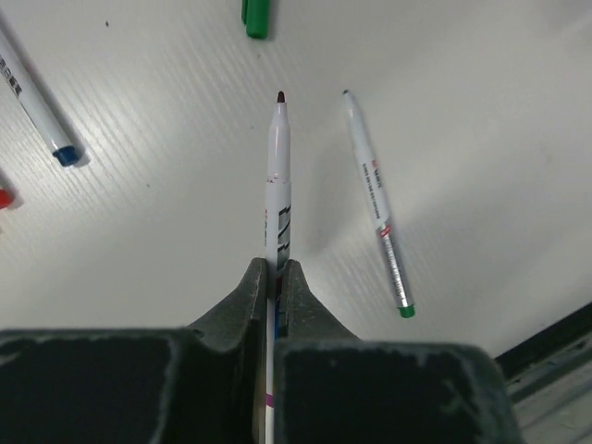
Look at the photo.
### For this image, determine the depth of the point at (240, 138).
about 192 millimeters

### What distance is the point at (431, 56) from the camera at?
about 193 millimeters

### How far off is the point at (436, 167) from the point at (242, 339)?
about 168 millimeters

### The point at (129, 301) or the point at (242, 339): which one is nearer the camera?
the point at (242, 339)

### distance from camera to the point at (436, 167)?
about 202 millimeters

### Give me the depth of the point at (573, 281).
about 219 millimeters

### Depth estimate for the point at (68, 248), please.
about 194 millimeters

